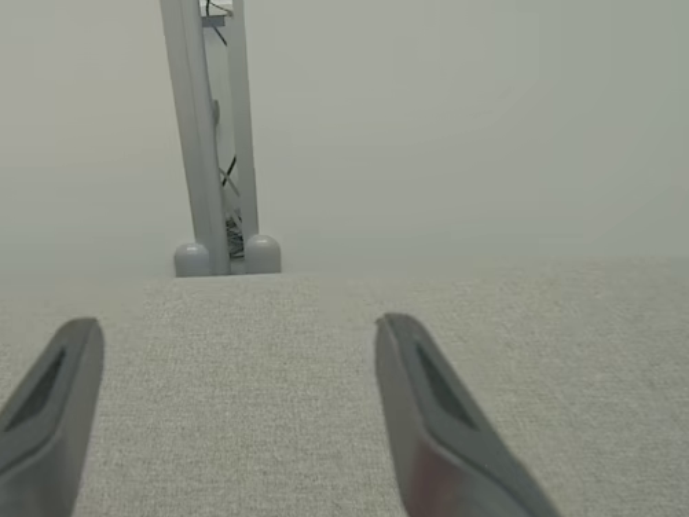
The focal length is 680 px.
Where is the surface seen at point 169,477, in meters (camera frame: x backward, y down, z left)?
(-0.270, 0.091, 0.072)

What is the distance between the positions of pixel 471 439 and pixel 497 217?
676mm

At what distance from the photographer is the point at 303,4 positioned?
24.29 inches

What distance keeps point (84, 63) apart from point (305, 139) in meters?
0.225

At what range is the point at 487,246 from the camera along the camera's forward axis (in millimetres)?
759

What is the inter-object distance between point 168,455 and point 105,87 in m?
0.454

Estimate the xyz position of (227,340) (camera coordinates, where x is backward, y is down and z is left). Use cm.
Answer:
(-36.1, 4.4, 6.3)

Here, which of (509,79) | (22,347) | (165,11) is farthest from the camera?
(509,79)

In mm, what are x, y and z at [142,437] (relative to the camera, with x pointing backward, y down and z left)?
(-288, 80, 89)

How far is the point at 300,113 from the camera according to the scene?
668mm

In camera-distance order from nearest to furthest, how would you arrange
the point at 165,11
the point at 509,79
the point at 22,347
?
1. the point at 22,347
2. the point at 165,11
3. the point at 509,79

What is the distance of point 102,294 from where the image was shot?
40.9 cm

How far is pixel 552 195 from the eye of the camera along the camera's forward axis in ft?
2.418

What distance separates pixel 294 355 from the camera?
0.350 meters

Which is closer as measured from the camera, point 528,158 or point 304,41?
point 304,41

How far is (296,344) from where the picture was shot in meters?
0.360

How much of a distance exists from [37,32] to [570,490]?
56.9 cm

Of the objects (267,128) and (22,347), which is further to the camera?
(267,128)

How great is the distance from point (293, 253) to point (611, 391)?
457 mm

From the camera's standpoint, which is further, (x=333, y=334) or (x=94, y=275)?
(x=94, y=275)

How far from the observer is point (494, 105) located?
68.1cm

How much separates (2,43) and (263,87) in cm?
24.8

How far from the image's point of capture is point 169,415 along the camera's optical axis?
0.303 metres
